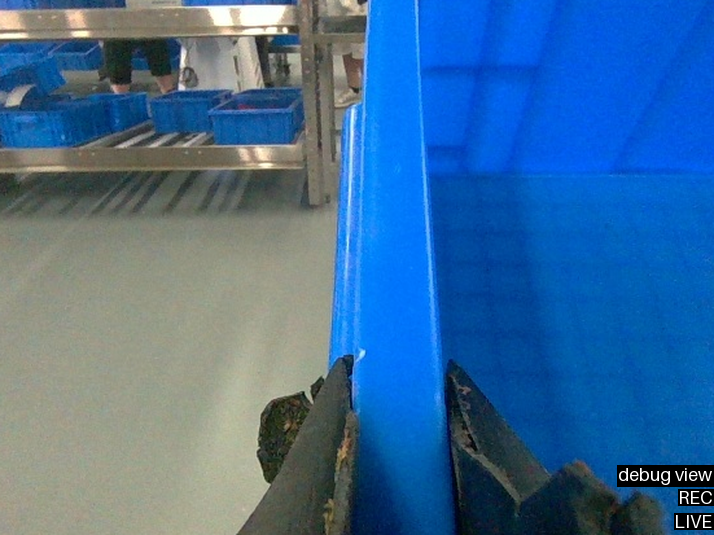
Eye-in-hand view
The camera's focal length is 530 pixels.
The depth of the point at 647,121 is 0.29 m.
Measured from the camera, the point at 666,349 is 0.26 m away.
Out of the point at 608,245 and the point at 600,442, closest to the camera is the point at 600,442.
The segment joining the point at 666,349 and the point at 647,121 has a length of 0.13 m.
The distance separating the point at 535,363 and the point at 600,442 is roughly 0.04 m.
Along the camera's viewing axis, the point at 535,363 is 0.26 m out.
